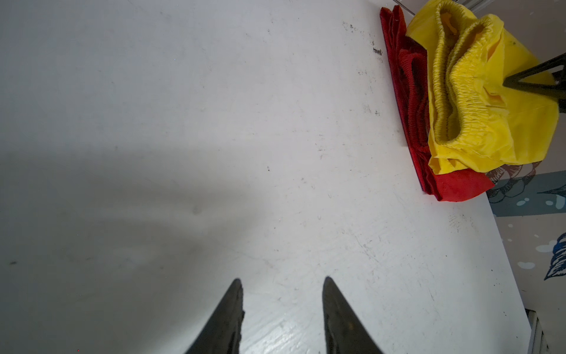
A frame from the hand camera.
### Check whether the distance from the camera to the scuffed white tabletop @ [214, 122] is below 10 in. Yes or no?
Yes

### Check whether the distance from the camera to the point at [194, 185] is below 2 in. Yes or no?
No

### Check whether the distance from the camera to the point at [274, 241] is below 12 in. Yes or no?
Yes

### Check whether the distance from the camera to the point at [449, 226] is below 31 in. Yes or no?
Yes

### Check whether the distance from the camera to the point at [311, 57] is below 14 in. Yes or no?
Yes

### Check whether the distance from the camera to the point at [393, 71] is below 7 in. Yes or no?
No

